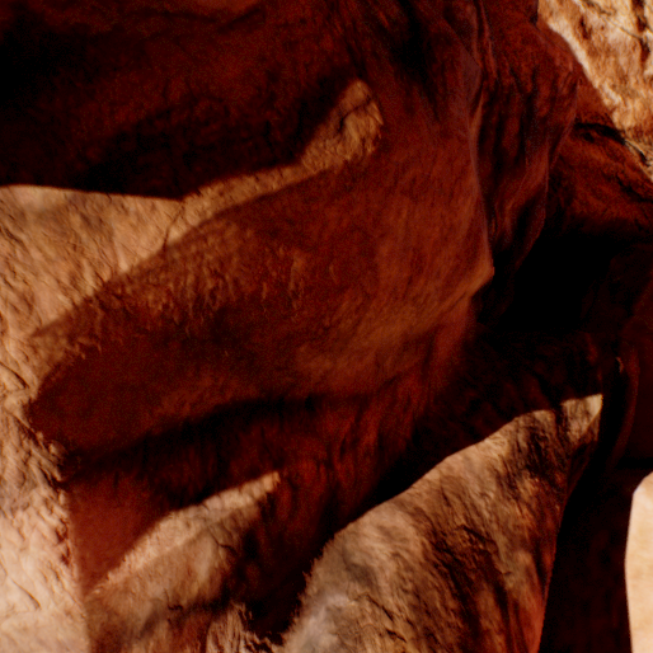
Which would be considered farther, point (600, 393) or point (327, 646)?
point (600, 393)

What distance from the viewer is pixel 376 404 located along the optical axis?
3125mm

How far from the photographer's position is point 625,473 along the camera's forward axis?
4381 mm

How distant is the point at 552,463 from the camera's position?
3318mm

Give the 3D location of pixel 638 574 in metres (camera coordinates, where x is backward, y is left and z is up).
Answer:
(-3.47, -2.72, -2.15)

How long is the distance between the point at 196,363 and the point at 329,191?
1.23 m

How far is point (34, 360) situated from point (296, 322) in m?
1.26

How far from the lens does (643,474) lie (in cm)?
428

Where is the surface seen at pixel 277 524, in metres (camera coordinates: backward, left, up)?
(-2.33, 0.26, -1.08)

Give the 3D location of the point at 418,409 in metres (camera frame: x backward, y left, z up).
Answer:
(-3.49, -0.80, -0.71)

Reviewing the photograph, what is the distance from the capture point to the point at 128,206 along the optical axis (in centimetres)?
218

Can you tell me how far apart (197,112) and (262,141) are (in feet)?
1.25

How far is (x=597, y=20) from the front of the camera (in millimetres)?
8438

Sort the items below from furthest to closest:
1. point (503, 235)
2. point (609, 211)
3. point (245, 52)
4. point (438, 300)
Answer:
point (609, 211) → point (503, 235) → point (438, 300) → point (245, 52)

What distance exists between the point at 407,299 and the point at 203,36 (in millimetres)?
2045

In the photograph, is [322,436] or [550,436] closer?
[322,436]

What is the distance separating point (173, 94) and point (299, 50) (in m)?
0.76

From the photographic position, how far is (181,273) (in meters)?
2.18

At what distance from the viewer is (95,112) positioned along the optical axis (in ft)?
7.35

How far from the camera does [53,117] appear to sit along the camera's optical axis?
224 cm

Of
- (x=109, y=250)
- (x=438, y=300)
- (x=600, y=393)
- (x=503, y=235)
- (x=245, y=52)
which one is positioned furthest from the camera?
(x=503, y=235)

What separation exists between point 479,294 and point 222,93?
11.6ft
